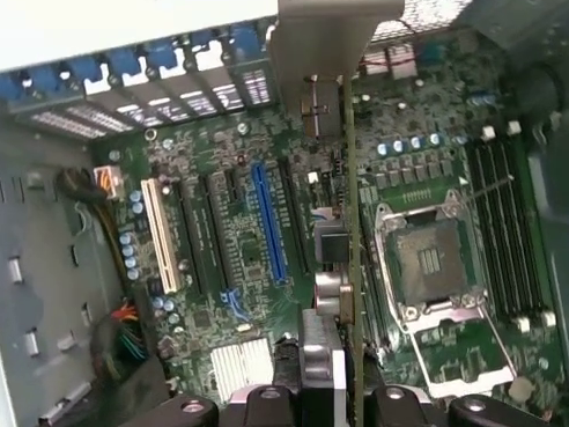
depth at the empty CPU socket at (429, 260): 346 millimeters
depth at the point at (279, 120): 348 millimeters
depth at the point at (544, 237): 343 millimeters
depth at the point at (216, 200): 349 millimeters
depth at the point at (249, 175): 348 millimeters
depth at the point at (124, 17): 200 millimeters
